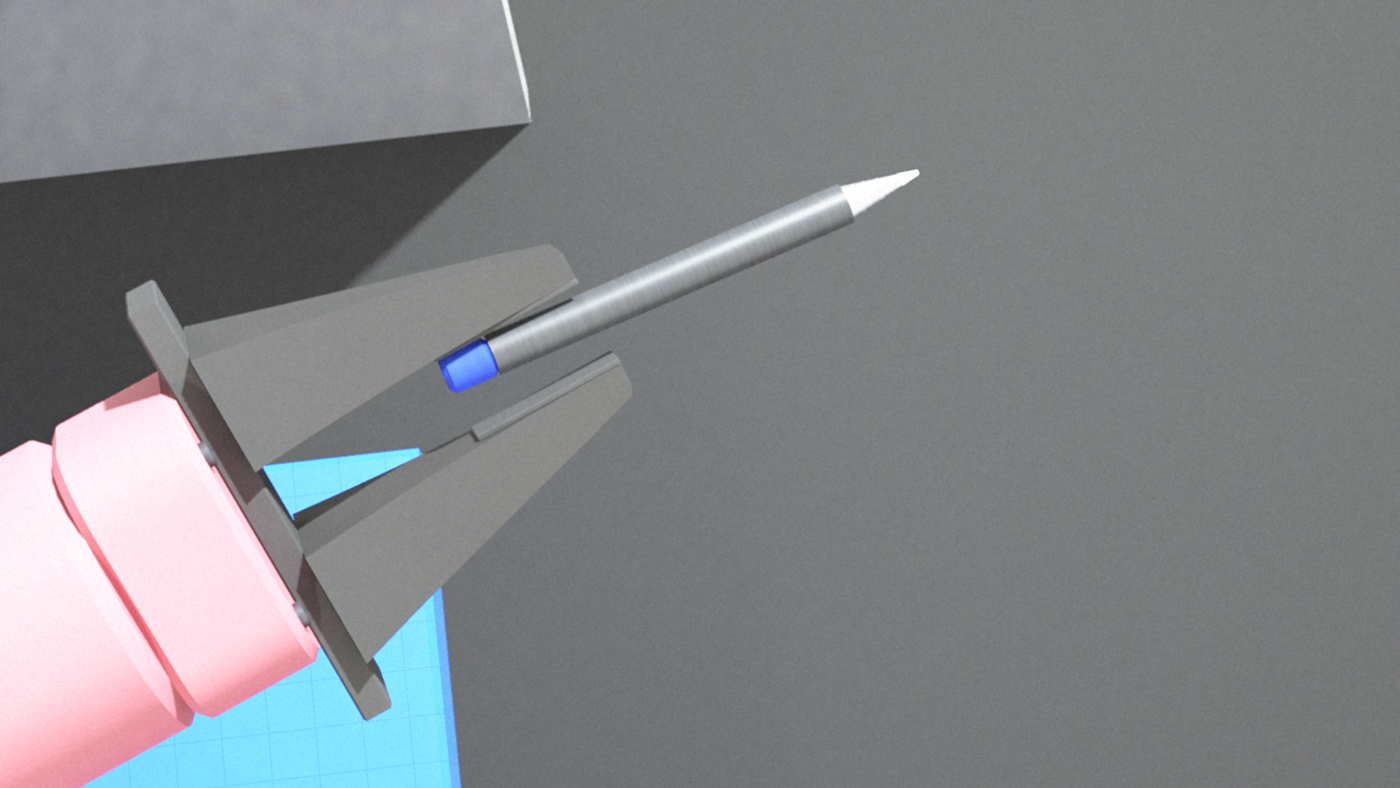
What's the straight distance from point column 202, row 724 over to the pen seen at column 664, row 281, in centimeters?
22.8 cm
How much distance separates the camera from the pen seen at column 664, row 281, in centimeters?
49.3 cm
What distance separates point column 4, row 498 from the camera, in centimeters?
46.5 cm
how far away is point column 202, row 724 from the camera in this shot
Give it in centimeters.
66.0 cm
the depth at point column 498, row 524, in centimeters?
49.3 cm
